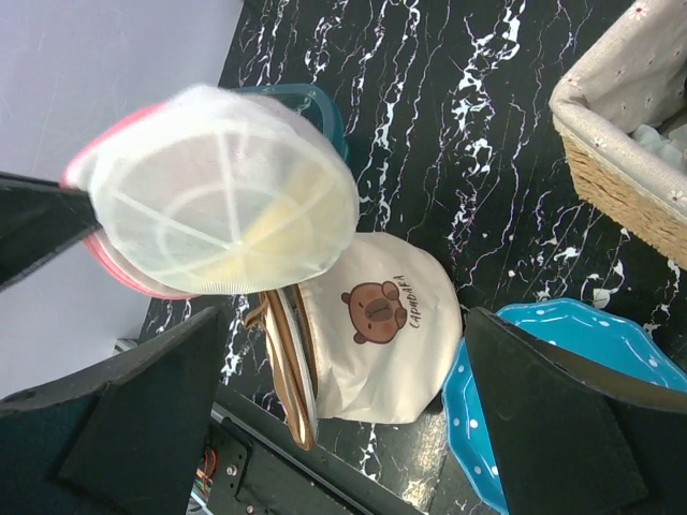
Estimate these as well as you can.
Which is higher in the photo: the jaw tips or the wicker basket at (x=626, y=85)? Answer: the wicker basket at (x=626, y=85)
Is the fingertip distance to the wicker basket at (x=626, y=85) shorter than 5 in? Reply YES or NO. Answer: NO
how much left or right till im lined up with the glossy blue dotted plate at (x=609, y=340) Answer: 8.7 in right
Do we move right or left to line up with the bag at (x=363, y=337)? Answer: right
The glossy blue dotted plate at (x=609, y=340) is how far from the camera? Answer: roughly 13.7 in
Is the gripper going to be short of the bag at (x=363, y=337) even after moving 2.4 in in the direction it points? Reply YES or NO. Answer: YES
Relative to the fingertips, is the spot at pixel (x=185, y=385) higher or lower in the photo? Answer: lower
